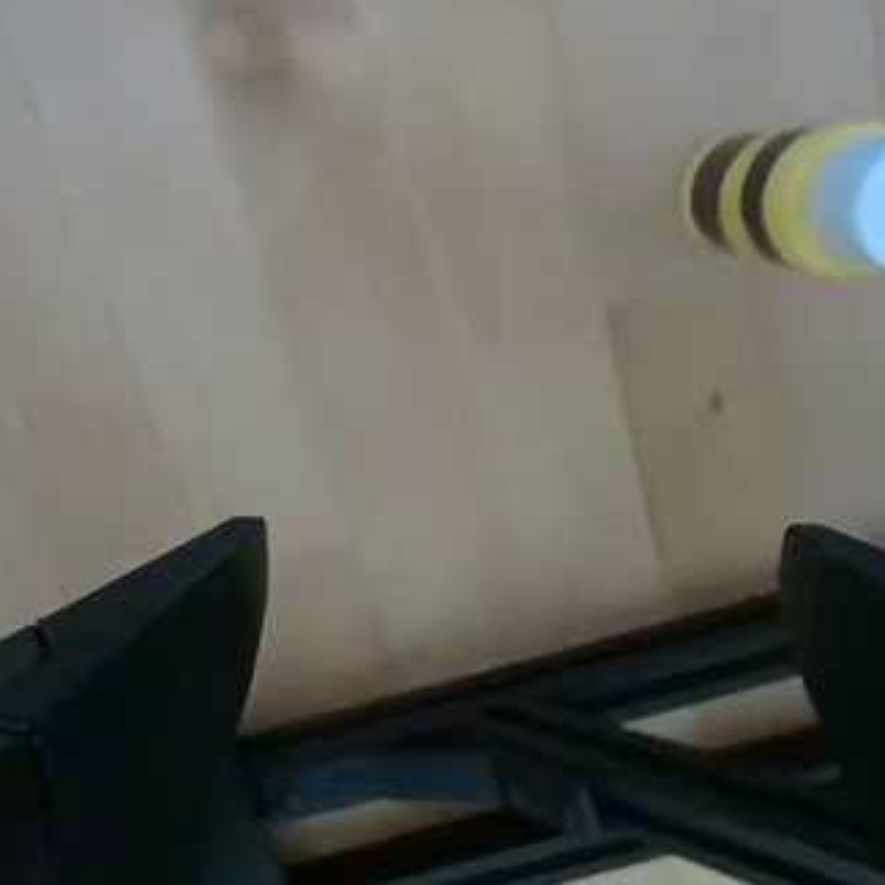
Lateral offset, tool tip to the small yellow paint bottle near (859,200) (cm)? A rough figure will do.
7 centimetres to the right.
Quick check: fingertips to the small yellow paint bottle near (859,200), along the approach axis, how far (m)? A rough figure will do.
About 0.07 metres.
